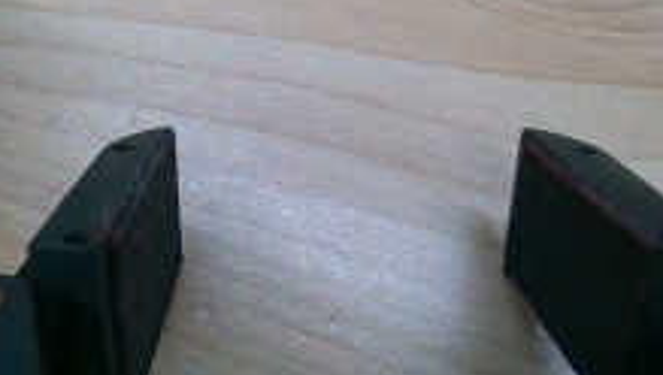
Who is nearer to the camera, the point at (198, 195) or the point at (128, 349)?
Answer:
The point at (128, 349).
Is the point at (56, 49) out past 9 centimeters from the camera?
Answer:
Yes.
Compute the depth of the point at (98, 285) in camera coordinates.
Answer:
6.6 centimeters.
